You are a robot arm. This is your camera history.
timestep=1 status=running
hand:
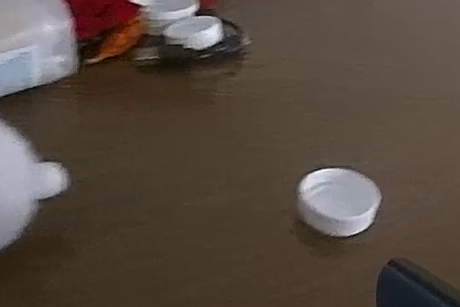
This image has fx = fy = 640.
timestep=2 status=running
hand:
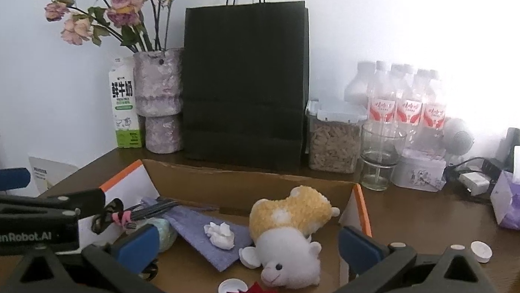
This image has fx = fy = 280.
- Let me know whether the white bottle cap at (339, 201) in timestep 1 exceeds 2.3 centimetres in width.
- yes
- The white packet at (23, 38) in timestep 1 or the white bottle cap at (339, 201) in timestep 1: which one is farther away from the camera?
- the white packet
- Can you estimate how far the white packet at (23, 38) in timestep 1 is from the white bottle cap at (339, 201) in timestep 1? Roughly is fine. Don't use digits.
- sixteen centimetres
